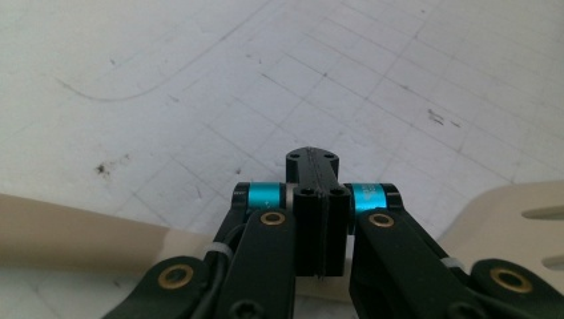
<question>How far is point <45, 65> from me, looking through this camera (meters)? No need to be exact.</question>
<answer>0.13 meters</answer>
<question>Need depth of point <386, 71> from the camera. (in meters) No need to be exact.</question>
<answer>0.15 meters</answer>
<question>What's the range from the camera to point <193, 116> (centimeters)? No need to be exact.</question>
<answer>13 centimeters</answer>
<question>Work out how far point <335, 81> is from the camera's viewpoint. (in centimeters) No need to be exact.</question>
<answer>14 centimeters</answer>
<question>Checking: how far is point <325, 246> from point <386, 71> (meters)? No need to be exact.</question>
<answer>0.11 meters</answer>
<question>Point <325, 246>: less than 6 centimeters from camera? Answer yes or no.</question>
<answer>no</answer>
